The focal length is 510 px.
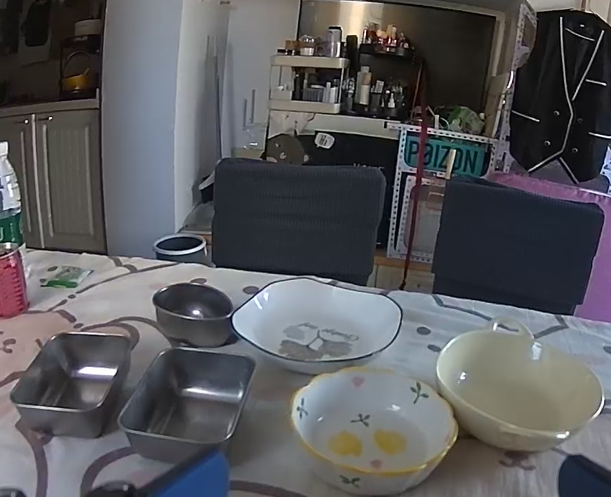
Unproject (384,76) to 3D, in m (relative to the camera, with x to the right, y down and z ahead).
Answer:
(0.332, -0.797, 2.250)

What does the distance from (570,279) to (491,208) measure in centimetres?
26.1

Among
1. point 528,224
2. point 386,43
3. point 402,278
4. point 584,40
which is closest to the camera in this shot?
point 528,224

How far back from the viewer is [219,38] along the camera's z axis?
2531 mm

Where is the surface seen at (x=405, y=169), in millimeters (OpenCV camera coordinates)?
(422, -347, 2175)

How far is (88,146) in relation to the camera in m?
2.462

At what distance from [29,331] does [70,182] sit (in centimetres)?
219.6

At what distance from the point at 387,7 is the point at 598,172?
1.306m

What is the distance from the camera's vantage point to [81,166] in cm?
251.3

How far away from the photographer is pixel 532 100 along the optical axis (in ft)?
6.152

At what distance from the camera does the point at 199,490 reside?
0.103 metres

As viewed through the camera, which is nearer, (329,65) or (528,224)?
(528,224)

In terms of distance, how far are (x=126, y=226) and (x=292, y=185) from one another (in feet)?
5.419

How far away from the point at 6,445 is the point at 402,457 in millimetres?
385

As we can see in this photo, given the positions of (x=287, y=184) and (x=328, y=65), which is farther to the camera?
(x=328, y=65)

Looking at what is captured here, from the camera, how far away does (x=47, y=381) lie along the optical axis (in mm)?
473

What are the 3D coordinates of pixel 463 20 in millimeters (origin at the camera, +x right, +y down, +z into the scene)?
(736, -1183, 2335)

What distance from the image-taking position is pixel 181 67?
7.366 feet

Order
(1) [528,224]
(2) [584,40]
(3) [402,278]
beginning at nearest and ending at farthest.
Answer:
1. (1) [528,224]
2. (2) [584,40]
3. (3) [402,278]

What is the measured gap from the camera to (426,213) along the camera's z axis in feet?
7.174

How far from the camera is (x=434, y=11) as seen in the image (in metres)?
2.345

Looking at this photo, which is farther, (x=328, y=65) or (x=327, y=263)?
(x=328, y=65)

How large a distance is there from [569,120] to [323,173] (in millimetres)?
1286
